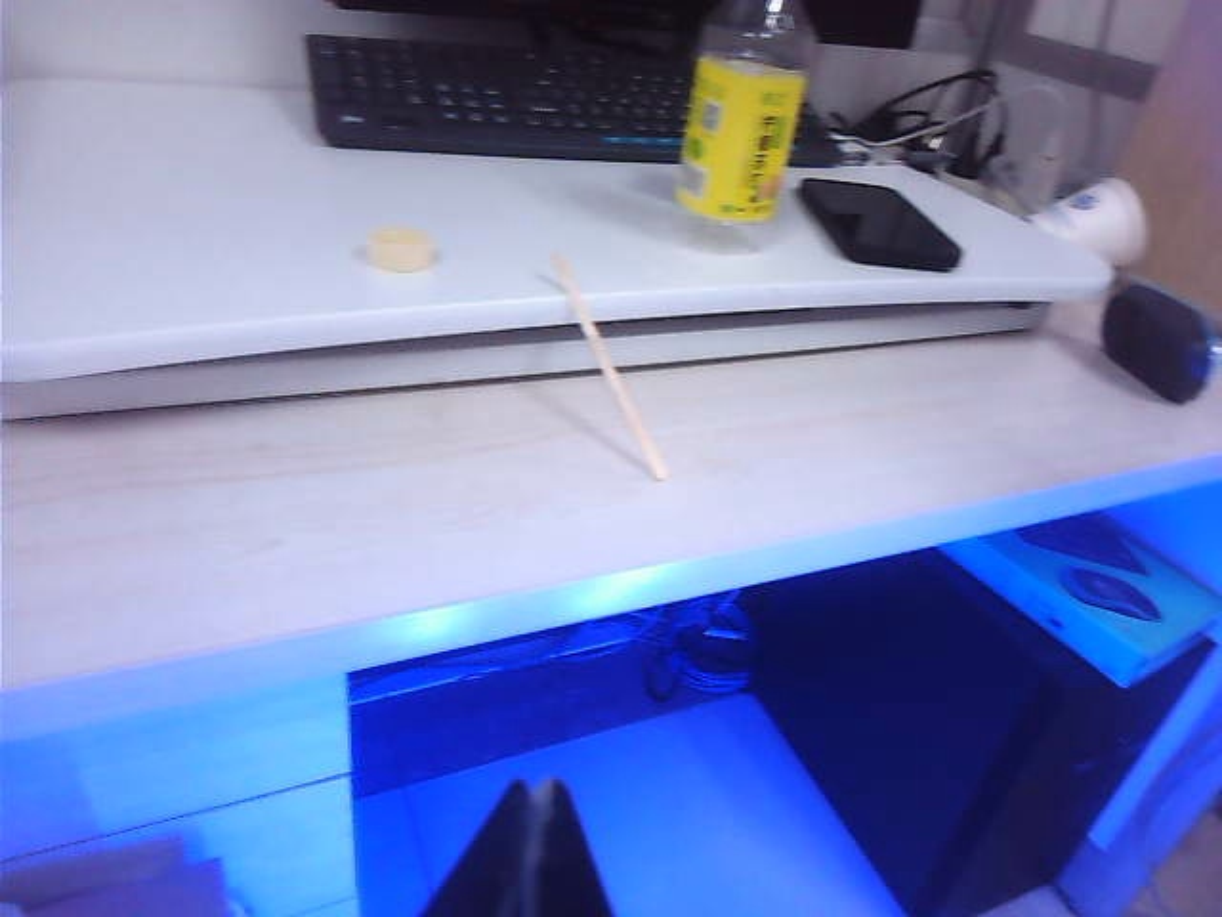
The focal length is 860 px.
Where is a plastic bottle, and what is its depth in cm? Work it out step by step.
Position in the image: (749, 86)
Opposite edges: (690, 114), (793, 131)
Apparent span = √((793 − 690)² + (131 − 114)²) = 104 px
Real span ≈ 6.4 cm
Depth = focal length × real span ÷ apparent span = 860 × 6.4 ÷ 104 = 52.9 cm
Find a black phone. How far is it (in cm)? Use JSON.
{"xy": [871, 220], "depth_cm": 62.6}
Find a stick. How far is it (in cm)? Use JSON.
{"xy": [566, 277], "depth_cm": 49.2}
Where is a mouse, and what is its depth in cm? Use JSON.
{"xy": [1093, 587], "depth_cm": 85.1}
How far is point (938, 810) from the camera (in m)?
0.950
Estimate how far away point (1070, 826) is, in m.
1.015
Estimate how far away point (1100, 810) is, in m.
1.033
